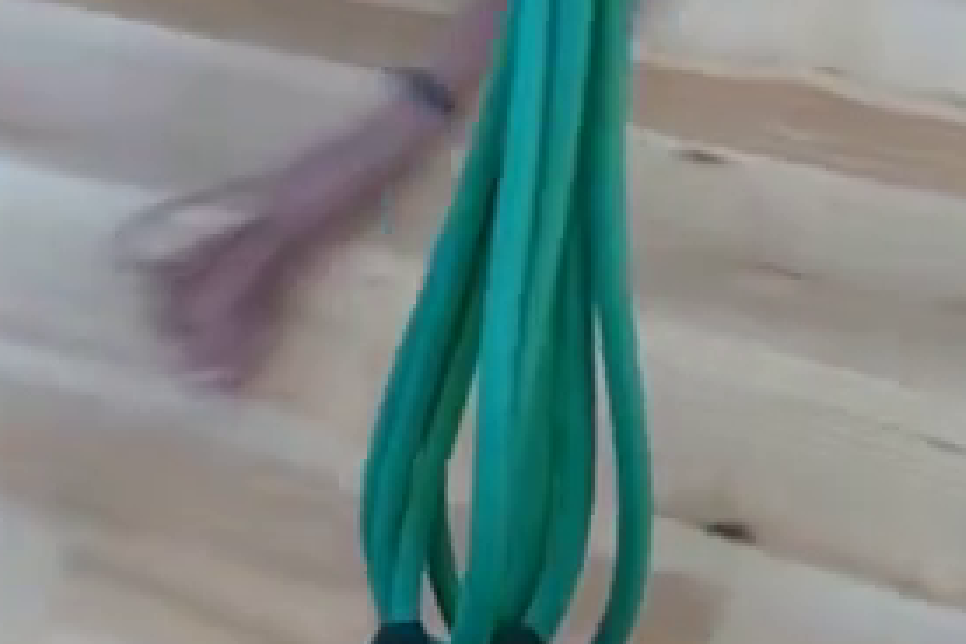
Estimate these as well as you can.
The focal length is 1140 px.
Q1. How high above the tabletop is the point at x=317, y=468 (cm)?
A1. 0.0

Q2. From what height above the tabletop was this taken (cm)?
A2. 29.1

